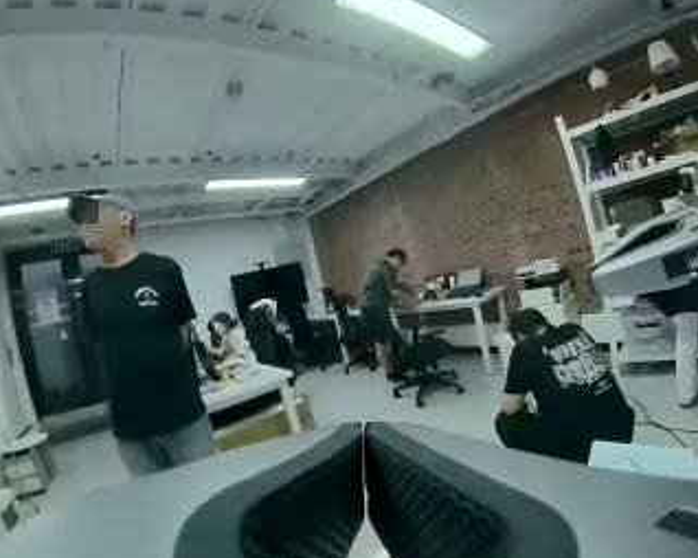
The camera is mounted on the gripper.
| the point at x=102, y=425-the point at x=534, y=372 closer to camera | point at x=534, y=372 |
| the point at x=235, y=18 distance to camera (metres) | 1.60 |
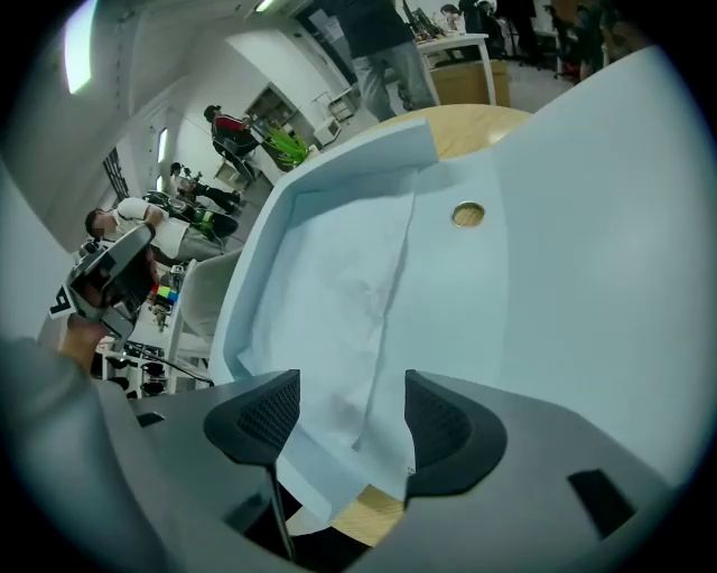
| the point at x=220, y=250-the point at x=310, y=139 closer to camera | point at x=220, y=250 |
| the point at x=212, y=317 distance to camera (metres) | 0.56 |
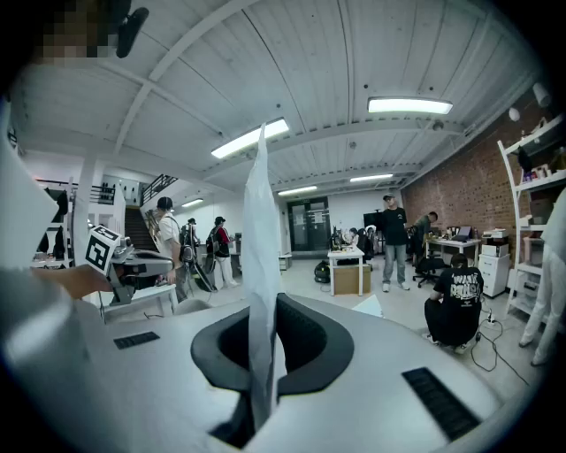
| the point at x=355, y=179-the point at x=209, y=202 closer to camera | point at x=355, y=179 |
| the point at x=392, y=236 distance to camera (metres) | 1.88 |
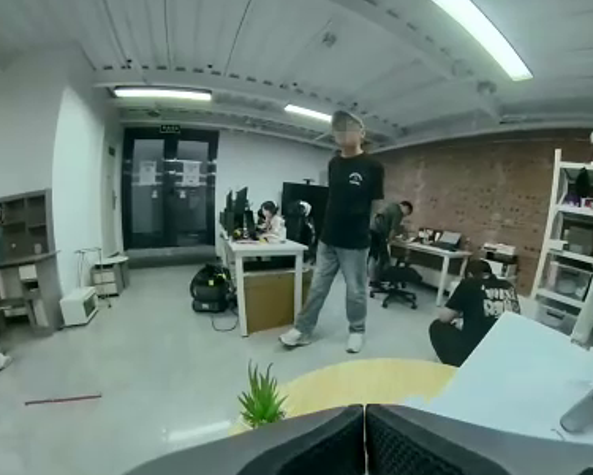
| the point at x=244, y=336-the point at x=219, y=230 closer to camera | point at x=244, y=336 |
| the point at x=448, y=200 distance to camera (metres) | 3.25 |
